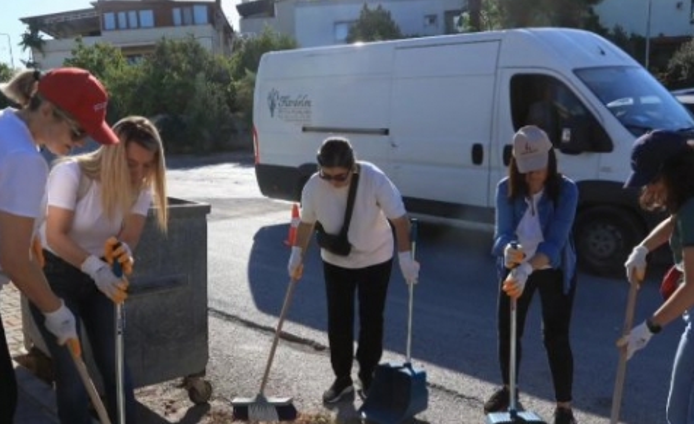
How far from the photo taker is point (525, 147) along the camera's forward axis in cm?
399

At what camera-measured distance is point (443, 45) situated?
29.0 feet

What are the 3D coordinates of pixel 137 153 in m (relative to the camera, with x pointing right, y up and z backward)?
(-0.96, 0.27, -3.31)

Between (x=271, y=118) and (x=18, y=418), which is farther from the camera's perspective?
(x=271, y=118)

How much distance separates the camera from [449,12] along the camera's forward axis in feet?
153

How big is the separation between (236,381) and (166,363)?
819mm

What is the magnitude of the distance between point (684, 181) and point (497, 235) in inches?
54.5

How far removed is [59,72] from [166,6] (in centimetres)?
5492

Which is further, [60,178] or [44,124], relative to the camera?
[60,178]

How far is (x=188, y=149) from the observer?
1147 inches

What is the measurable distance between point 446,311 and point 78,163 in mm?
4128

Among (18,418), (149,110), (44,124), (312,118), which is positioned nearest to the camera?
(44,124)

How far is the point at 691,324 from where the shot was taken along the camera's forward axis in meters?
3.19

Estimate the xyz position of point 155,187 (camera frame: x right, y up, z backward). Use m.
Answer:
(-0.93, 0.12, -3.50)

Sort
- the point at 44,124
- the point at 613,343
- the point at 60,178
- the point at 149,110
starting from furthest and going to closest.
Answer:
the point at 149,110 > the point at 613,343 > the point at 60,178 > the point at 44,124

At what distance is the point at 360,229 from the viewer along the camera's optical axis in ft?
14.1

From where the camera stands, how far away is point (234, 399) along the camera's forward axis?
4.39 meters

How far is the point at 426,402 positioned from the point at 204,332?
4.74 feet

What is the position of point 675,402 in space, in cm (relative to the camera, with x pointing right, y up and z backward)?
(145, -85, -326)

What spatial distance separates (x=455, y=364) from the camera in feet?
17.5

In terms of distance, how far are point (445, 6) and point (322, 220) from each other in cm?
4450

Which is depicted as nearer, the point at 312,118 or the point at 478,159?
the point at 478,159

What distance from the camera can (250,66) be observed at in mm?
34514
